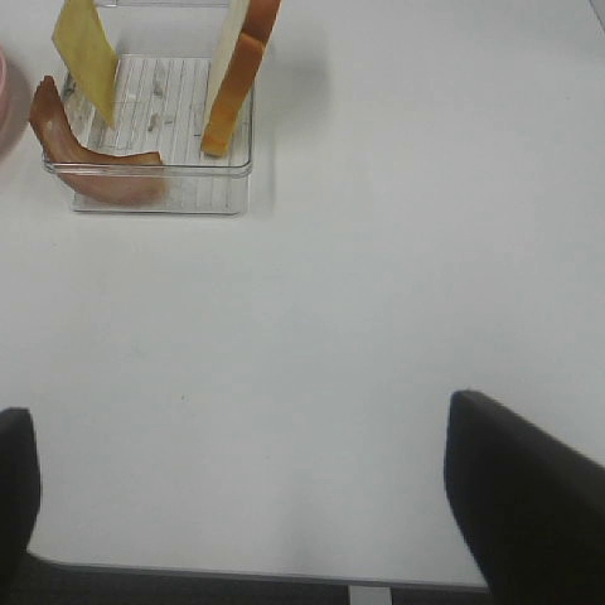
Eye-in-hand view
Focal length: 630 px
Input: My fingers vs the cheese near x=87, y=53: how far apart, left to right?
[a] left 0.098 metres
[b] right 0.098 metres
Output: [a]
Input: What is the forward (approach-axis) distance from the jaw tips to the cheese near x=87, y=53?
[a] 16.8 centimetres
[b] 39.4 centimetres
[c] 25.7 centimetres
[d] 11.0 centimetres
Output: [b]
